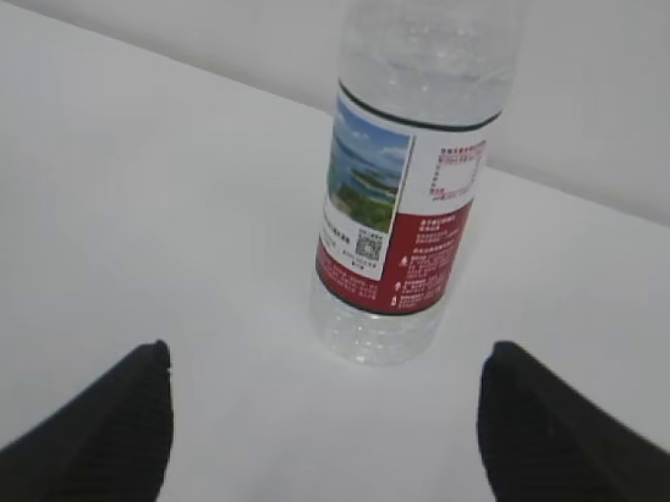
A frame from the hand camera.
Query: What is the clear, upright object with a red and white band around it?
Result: It is a clear plastic bottle with a printed label.
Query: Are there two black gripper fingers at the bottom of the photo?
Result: Yes, a black finger shows at the lower left and another at the lower right.
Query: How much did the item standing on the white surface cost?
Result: Can't tell from the photo.
Query: Pixel (627, 90) vs the bottle at (406, 189): is the first one farther from the camera?
Result: Yes
Query: Looking at this photo, what's the depth of pixel (607, 288) in centimeters?
Result: 34.8 cm
